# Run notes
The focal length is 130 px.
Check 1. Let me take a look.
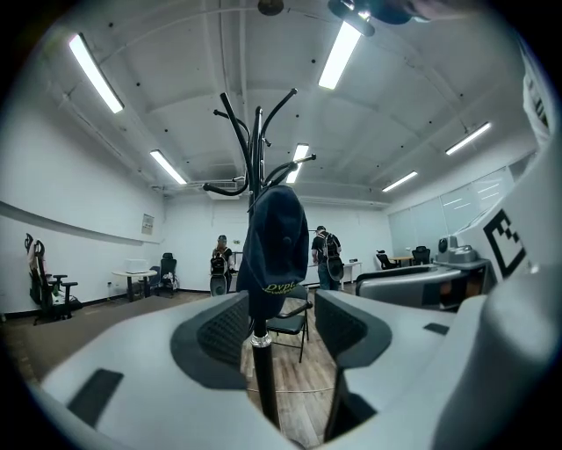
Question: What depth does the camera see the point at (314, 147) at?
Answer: 2.87 meters

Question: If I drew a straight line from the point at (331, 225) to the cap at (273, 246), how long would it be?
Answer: 4.13 meters

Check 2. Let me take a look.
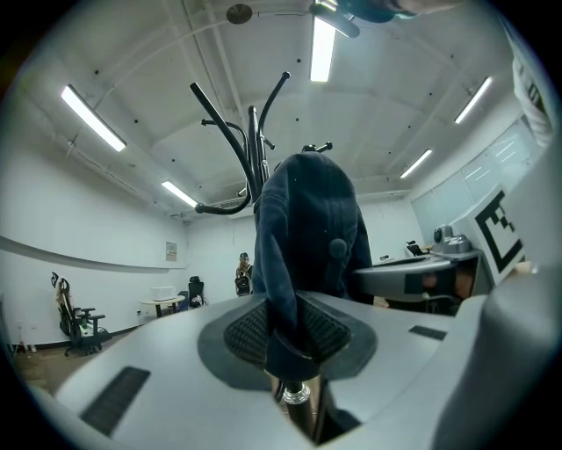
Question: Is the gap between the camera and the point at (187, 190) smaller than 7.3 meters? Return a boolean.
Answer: true

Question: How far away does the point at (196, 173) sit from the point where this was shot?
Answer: 2.67 meters

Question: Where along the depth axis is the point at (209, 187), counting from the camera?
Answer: 3.21 meters

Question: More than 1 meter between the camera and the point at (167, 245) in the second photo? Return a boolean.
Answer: true

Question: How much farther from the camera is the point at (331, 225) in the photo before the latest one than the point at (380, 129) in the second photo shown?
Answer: 1.78 meters

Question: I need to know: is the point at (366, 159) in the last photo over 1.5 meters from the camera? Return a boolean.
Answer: true

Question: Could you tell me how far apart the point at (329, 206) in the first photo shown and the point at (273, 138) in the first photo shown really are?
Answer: 2.65 meters

